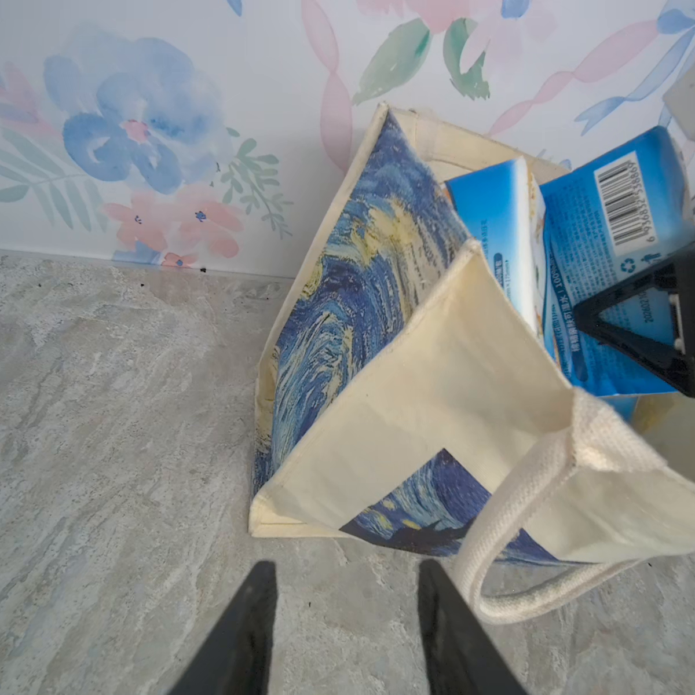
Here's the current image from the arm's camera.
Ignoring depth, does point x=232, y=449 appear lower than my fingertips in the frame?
No.

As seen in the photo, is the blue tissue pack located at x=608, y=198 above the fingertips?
Yes.

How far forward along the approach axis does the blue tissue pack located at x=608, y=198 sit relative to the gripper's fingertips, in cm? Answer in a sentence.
In the pointing direction, the distance still to close between the jaws and the blue tissue pack located at x=608, y=198 is 17cm.

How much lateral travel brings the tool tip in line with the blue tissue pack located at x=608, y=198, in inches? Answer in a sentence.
The lateral offset of the blue tissue pack located at x=608, y=198 from the gripper fingertips is 6in to the right.

